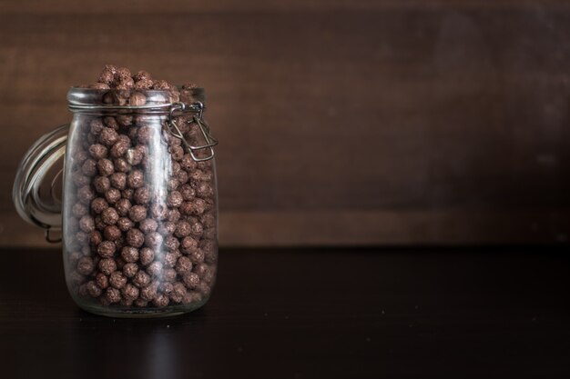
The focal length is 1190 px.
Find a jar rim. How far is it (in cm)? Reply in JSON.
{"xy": [126, 95], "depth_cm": 84.2}
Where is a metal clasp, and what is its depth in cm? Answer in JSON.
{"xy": [200, 125], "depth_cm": 87.8}
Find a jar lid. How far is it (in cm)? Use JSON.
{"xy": [42, 181], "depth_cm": 95.0}
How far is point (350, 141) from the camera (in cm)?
116.6
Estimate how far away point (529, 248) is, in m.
1.158
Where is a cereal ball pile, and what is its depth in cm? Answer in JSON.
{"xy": [139, 201], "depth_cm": 83.9}
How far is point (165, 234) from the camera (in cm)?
84.7
